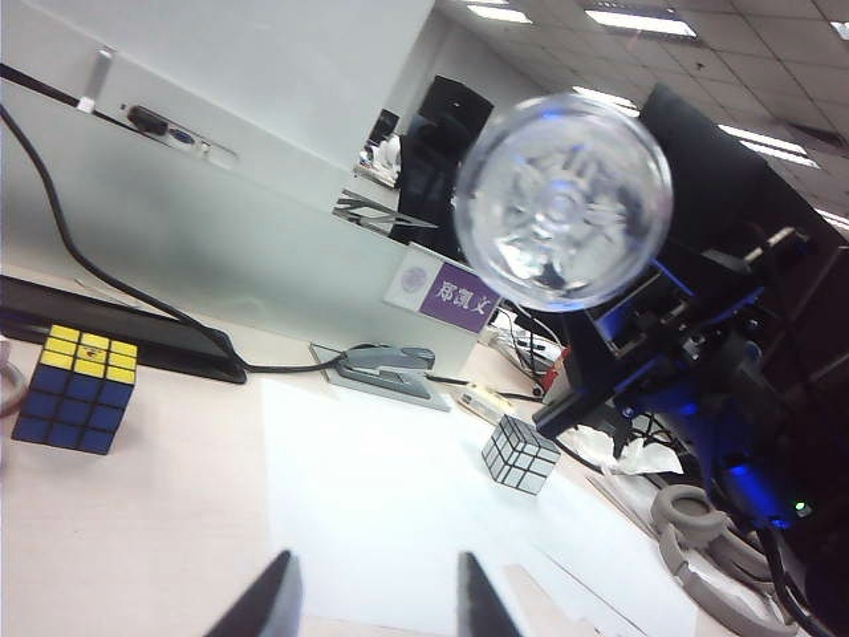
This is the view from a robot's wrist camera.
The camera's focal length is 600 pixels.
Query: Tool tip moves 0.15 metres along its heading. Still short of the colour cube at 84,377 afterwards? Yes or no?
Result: Yes
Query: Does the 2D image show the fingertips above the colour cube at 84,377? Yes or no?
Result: No
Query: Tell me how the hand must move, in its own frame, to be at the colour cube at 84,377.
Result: Left: 21.7 centimetres, down: 14.0 centimetres, forward: 25.3 centimetres
